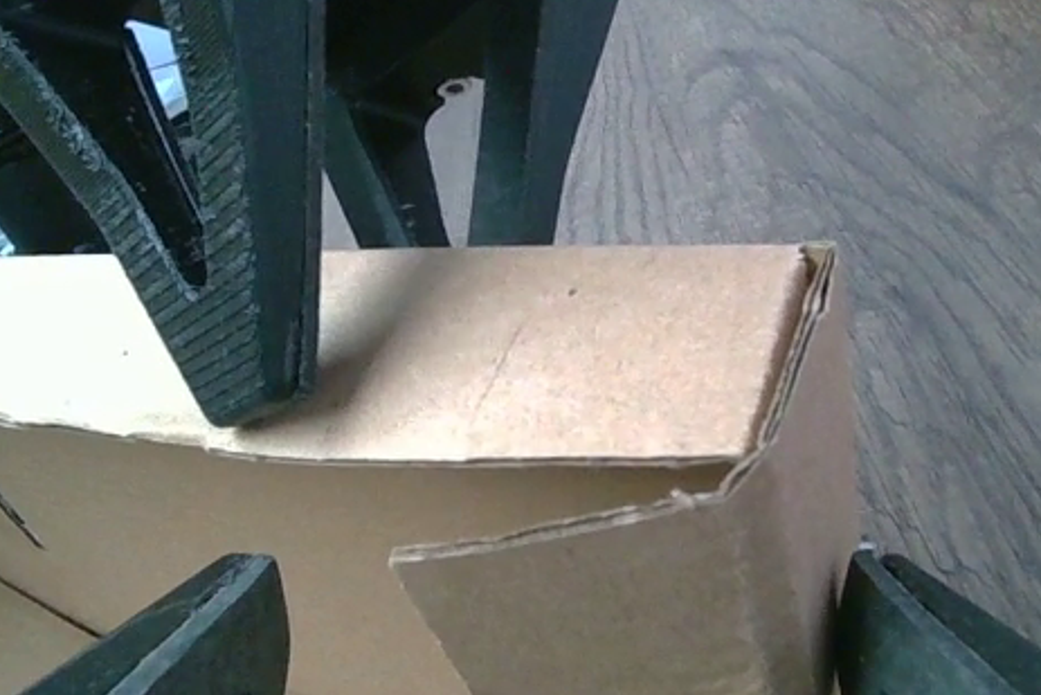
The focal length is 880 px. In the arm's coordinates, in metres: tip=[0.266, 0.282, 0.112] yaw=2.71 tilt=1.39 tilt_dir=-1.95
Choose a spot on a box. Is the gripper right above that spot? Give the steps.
Box: pixel (599, 639)
Where the gripper would land: (561, 606)
Error right in the picture ≈ 0.006 m
Error up in the picture ≈ -0.007 m
Picture right, in the arm's axes = (cos(yaw), sin(yaw)) = (cos(2.71), sin(2.71)) = (-0.908, 0.418)
Picture up, in the arm's axes = (-sin(yaw), cos(yaw)) = (-0.418, -0.908)
Move = error right × picture right + error up × picture up = 0.006 × (-0.908, 0.418) + (-0.007) × (-0.418, -0.908) = (-0.003, 0.009) m
Target = tip + move = (0.266, 0.282) + (-0.003, 0.009) = (0.263, 0.291) m
Distance to move = √((-0.003)² + 0.009²) = 0.009 m
Lined up (within 0.02 m)? 0.009 < 0.02, so yes
